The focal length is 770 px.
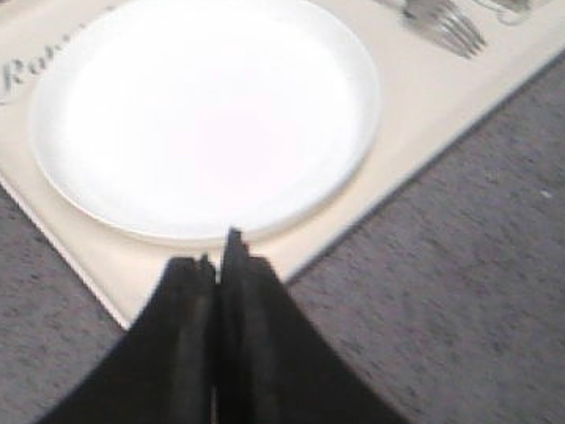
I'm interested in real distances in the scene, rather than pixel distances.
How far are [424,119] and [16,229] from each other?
0.215 metres

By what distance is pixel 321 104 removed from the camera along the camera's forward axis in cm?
40.9

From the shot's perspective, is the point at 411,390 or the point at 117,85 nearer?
the point at 411,390

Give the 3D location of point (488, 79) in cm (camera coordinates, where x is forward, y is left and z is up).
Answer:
(42.1, -11.0, 7.1)

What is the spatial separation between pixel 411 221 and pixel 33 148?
0.187m

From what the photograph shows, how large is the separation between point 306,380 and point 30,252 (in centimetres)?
31.0

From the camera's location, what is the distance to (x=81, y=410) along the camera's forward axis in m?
0.075

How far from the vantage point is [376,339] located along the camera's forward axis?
335 millimetres

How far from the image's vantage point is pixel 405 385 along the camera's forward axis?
323 mm

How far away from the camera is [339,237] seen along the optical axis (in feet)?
1.182

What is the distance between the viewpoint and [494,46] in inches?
17.17

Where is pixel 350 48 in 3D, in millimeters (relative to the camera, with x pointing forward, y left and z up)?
(417, -37, 89)

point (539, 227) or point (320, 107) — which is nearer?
point (539, 227)

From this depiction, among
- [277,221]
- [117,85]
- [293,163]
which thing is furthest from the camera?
[117,85]

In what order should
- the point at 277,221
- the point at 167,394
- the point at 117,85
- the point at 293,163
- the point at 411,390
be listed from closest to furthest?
1. the point at 167,394
2. the point at 411,390
3. the point at 277,221
4. the point at 293,163
5. the point at 117,85

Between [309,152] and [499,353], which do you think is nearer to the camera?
[499,353]

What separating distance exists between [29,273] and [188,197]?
8.3 centimetres

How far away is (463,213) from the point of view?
37.1 cm

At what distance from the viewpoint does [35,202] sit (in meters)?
0.382

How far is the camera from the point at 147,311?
101 millimetres

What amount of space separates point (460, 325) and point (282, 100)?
0.493 ft

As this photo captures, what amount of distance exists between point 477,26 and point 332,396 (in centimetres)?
40.1

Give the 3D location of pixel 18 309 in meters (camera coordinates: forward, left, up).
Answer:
(0.350, 0.120, -0.044)
